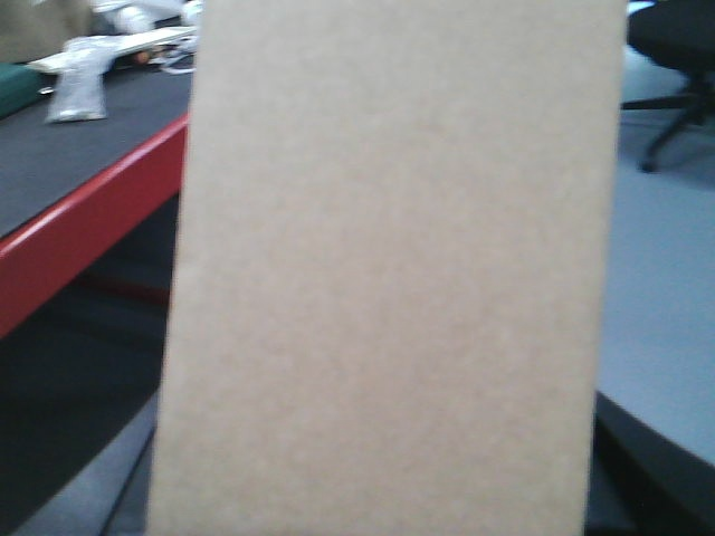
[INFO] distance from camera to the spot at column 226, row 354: 7.0 cm
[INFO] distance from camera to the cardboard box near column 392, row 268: 7.1 cm
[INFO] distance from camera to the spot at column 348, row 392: 7.0 cm
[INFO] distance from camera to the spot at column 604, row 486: 8.1 cm
